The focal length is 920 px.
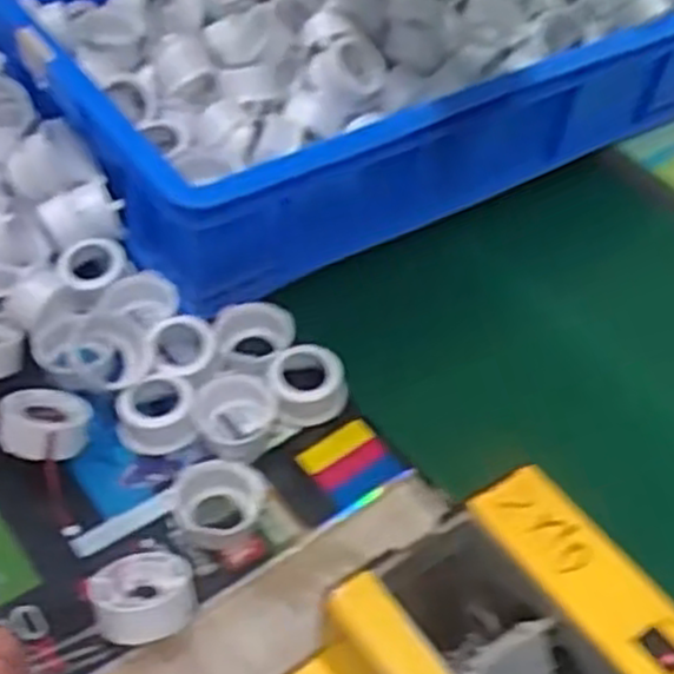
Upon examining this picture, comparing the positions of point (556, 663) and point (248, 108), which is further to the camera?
point (248, 108)

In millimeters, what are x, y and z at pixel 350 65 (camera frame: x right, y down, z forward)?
(10, -213, 738)

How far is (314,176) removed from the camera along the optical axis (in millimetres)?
654

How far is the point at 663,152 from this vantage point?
2.993 feet

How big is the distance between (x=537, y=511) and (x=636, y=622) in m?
0.064

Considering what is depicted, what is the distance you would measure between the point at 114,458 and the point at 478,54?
1.454 feet

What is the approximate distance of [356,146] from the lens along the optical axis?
67.3 cm

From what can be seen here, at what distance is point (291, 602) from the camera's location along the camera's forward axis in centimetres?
55.1

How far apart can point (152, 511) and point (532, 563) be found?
0.262 m

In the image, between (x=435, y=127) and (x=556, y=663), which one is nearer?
(x=556, y=663)

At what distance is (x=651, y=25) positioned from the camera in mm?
816

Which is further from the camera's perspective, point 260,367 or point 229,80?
point 229,80

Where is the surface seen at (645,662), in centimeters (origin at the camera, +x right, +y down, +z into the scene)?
(13.0, 13.8, 38.7)

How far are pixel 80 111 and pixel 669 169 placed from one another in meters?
0.537

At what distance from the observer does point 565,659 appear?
0.437 meters

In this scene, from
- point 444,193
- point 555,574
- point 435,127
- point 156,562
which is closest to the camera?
point 555,574

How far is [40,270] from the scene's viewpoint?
67.0cm

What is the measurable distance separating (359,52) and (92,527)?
415mm

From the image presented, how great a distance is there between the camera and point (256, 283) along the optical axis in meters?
0.728

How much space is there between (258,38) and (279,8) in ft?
0.127

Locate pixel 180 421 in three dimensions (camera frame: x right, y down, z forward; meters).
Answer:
(-0.103, 0.055, 0.602)

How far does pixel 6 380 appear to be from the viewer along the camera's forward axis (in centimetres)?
61.1

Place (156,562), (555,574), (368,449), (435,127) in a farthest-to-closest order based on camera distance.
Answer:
1. (435,127)
2. (368,449)
3. (156,562)
4. (555,574)
